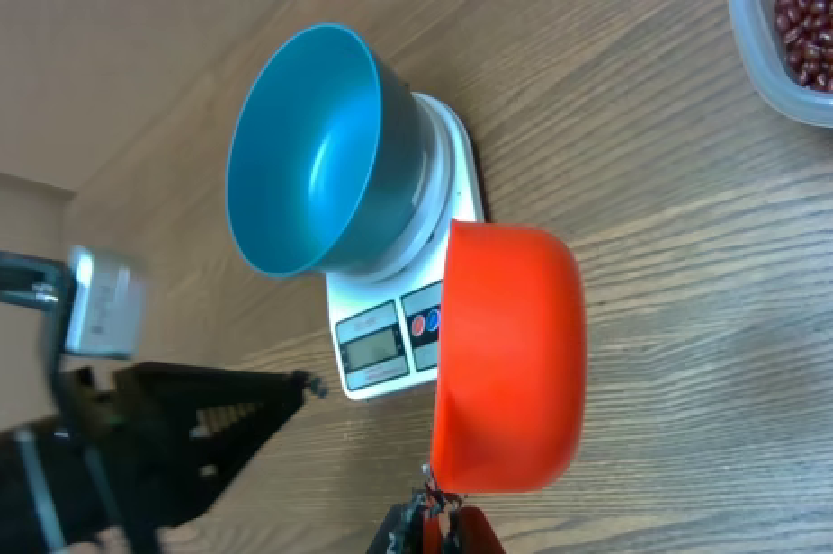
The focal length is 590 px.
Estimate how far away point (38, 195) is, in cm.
95.0
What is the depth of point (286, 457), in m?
0.520
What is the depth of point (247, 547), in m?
0.543
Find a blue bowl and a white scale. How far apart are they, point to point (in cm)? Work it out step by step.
Blue bowl: pixel (324, 160), depth: about 45.6 cm
White scale: pixel (385, 317), depth: about 42.7 cm
Difference in the image plane: about 13.3 cm
Depth difference = 45.6 - 42.7 = 2.9 cm
Distance = sqrt(difference in the image plane^2 + depth difference^2) = sqrt(13.3^2 + 2.9^2) = 13.6 cm
